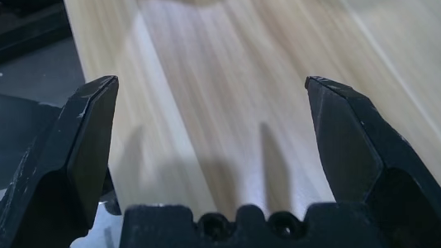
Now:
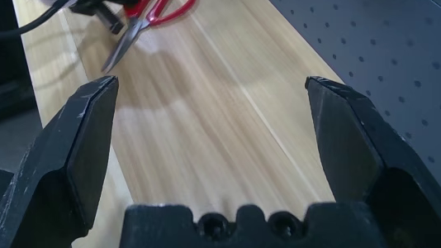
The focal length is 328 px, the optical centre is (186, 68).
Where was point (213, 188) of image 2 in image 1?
[313, 157]
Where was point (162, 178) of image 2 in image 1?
[239, 140]
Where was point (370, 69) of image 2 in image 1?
out of view
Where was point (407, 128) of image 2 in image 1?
out of view
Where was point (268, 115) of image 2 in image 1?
[394, 55]
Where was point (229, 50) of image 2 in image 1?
out of view
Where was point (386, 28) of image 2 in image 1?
out of view
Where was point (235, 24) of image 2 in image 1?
out of view
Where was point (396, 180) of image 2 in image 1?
on the gripper
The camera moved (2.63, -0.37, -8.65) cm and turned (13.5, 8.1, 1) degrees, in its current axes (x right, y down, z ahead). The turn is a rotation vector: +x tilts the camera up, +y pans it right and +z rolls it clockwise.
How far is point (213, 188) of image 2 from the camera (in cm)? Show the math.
In image 1: (313, 157)
Lens distortion: small
Corrected for the turn = (313, 157) rotated by (-13.5, -8.1, -1) degrees = (274, 239)
Parallax in x = 274 − 213 = 61 px
Pixels from centre = 274 − 186 = 88 px
Depth = (focal length × move right − pixels from centre × move ahead) ÷ parallax = (328 × 2.63 − 88 × (-8.65)) ÷ 61 = (862.64 − (-761.2)) ÷ 61 = 1623.84 ÷ 61 = 26.6 cm
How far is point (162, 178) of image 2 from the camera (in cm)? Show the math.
In image 1: (239, 140)
Lens distortion: small
Corrected for the turn = (239, 140) rotated by (-13.5, -8.1, -1) degrees = (196, 225)
Parallax in y = 225 − 178 = 47 px
Pixels from centre = 225 − 68 = 157 px
Depth = (focal length × move down − pixels from centre × move ahead) ÷ parallax = (328 × (-0.37) − 157 × (-8.65)) ÷ 47 = (-121.36 − (-1358.05)) ÷ 47 = 1236.69 ÷ 47 = 26.3 cm
